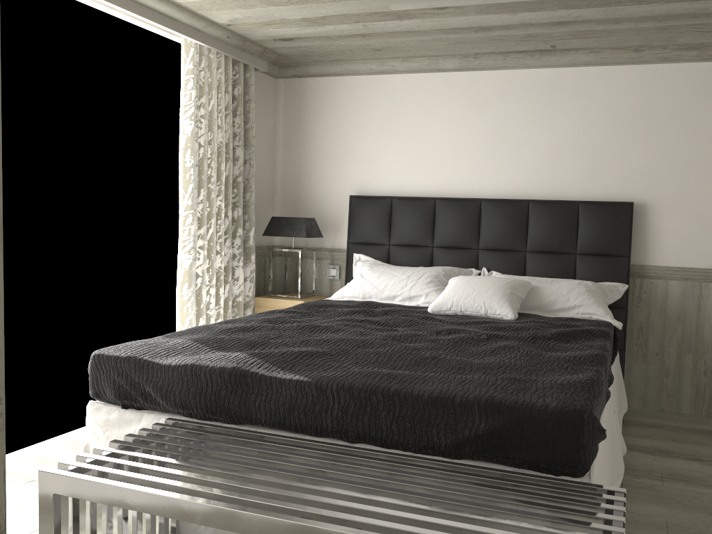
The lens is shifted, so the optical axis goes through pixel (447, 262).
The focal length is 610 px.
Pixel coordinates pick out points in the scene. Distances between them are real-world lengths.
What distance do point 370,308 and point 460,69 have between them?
2.19 metres

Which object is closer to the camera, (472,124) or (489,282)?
(489,282)

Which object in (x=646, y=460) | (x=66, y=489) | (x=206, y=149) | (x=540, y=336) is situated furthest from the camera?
(x=206, y=149)

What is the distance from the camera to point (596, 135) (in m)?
4.82

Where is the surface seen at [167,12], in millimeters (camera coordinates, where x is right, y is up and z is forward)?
(-1839, 1642, 3996)

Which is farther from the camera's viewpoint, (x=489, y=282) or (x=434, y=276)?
(x=434, y=276)

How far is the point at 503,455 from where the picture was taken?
217 centimetres

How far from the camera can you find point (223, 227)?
4.82 meters

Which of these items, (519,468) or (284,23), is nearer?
(519,468)

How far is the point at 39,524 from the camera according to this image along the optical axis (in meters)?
1.99

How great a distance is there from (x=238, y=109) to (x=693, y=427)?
427cm

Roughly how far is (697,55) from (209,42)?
360cm

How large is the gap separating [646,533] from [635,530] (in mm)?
50

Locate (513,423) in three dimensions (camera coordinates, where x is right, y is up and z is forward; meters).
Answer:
(0.23, -0.57, 2.15)

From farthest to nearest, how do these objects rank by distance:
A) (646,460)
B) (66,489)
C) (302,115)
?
(302,115), (646,460), (66,489)

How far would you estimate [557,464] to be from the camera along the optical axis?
2.12 metres

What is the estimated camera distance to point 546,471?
7.08ft

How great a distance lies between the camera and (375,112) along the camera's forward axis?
17.6 feet

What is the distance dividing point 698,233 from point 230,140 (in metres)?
3.73

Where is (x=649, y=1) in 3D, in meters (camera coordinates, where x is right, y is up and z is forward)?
(1.22, 1.57, 3.67)

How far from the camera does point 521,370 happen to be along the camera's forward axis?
8.64 ft

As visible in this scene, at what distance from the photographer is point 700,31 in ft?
13.7

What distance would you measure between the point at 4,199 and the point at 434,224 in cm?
294
